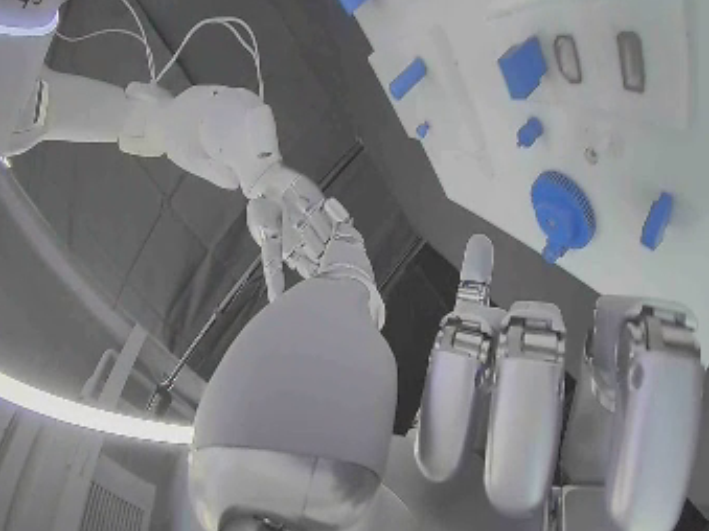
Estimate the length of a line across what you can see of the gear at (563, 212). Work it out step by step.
True span ~ 5.5 cm
Endpoints: (553, 169), (573, 248)
Apparent span = sqrt((573 - 553)**2 + (248 - 169)**2) = 81 px
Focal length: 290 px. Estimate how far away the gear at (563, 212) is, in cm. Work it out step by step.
Depth = focal length * true span / apparent span = 290 * 5.5 / 81 = 19.7 cm
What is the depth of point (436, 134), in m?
0.309
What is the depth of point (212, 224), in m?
1.037
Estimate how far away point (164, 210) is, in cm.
94.2
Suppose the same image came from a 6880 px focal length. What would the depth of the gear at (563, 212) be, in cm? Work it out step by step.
Depth = focal length * true span / apparent span = 6880 * 5.5 / 81 = 467.2 cm
